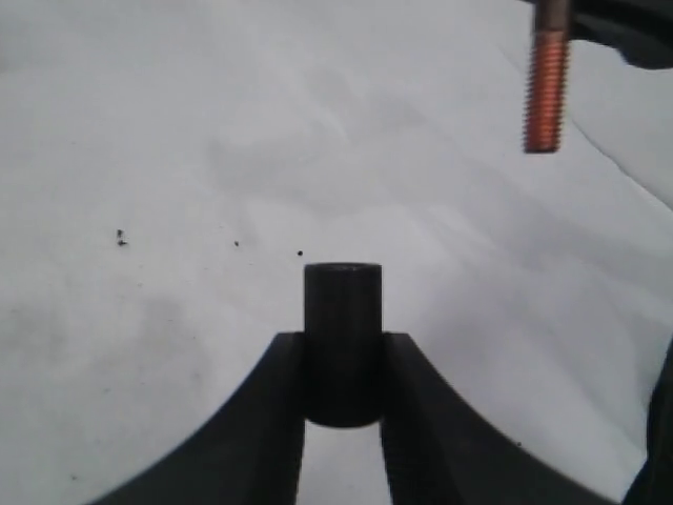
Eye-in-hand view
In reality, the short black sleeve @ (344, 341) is 0.7 inches wide.
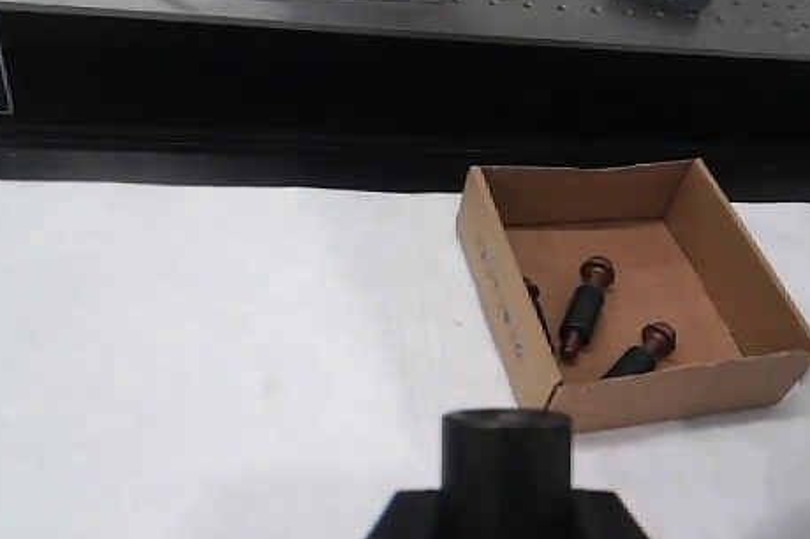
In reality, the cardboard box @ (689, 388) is 6.2 inches wide.
